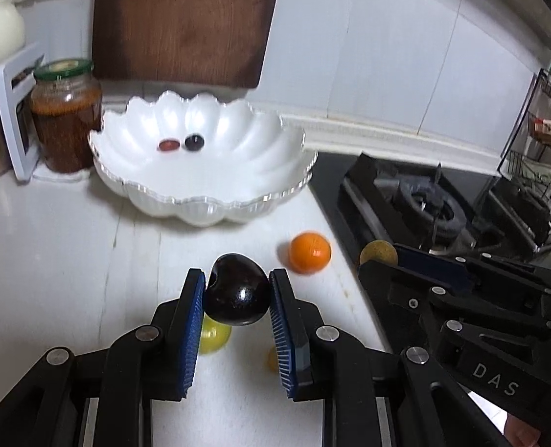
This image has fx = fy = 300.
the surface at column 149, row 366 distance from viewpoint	69 millimetres
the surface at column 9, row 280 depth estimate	205 millimetres
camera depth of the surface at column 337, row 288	312 millimetres
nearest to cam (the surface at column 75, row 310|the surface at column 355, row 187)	the surface at column 75, row 310
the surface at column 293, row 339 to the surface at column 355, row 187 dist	374 millimetres
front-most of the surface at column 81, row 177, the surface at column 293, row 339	the surface at column 293, row 339
